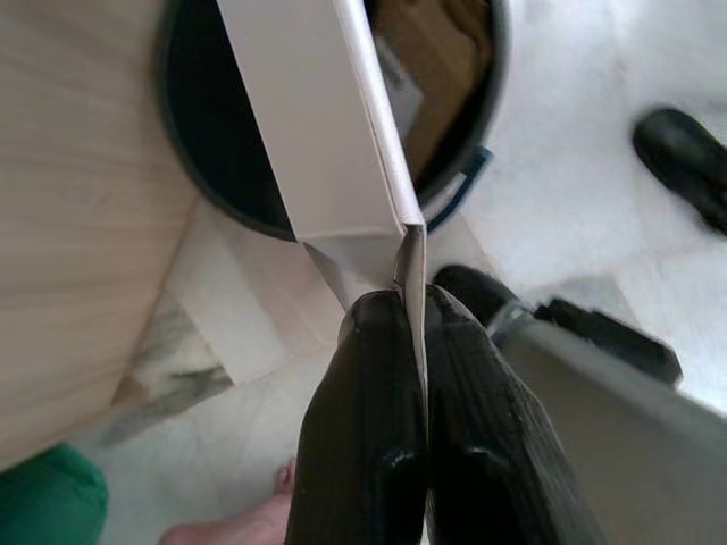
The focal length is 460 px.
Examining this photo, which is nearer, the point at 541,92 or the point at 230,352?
the point at 541,92

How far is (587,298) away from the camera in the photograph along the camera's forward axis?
58.1 centimetres

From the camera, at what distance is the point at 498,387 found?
0.06 m

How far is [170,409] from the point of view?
755mm

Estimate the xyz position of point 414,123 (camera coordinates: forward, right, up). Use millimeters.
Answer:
(452, 45, 145)

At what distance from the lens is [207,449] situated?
75.4 cm

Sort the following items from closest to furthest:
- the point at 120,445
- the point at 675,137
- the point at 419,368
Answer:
the point at 419,368 < the point at 675,137 < the point at 120,445

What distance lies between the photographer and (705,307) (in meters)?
0.56

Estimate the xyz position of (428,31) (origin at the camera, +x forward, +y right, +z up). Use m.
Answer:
(0.395, 0.052, 0.206)

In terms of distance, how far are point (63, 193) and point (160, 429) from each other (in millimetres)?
514

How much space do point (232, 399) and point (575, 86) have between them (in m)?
0.64

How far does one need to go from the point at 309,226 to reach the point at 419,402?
0.05 metres

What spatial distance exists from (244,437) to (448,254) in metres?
0.42

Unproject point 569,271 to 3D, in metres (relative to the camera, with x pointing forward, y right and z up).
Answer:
(0.584, 0.254, 0.000)

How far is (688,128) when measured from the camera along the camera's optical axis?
54.4 centimetres

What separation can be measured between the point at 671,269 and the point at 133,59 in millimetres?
619

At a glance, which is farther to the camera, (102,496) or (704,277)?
(102,496)

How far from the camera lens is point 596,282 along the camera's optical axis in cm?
57.8

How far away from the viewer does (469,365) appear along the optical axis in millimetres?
66

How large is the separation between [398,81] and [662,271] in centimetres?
39.5

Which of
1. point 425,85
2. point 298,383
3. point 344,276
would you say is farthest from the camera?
point 298,383

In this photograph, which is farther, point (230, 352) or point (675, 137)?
point (230, 352)

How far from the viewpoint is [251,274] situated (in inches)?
26.53
